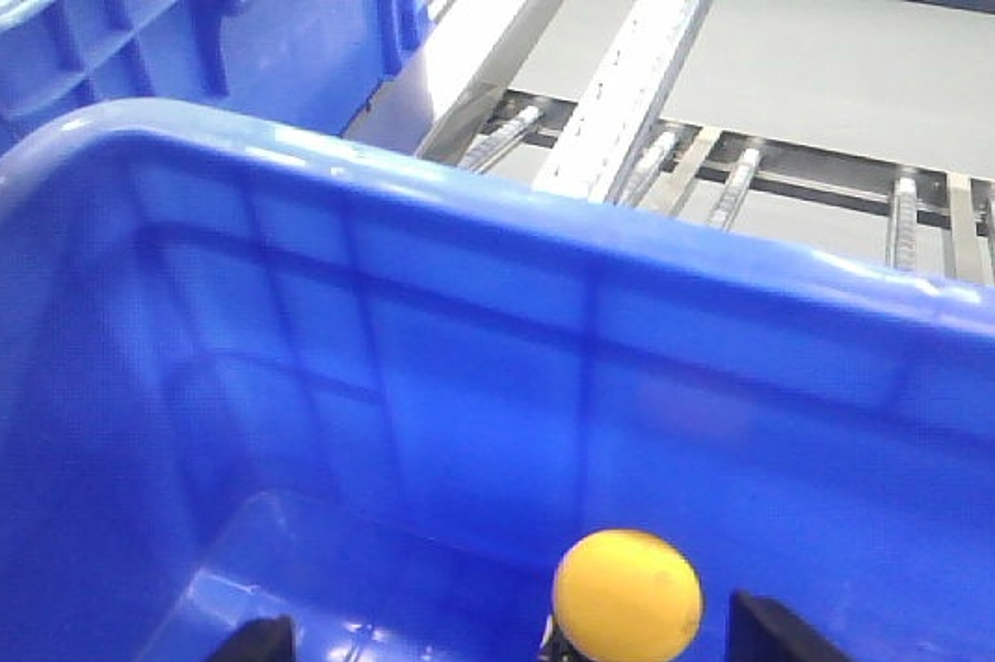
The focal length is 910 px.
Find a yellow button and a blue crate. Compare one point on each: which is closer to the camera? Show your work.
Yellow button: pixel (629, 605), depth ≈ 23.4 cm
Blue crate: pixel (240, 367), depth ≈ 29.2 cm
Compare the depths: 23.4 < 29.2
Answer: yellow button
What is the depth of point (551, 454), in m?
0.265
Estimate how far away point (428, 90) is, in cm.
50.7
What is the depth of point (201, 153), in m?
0.227
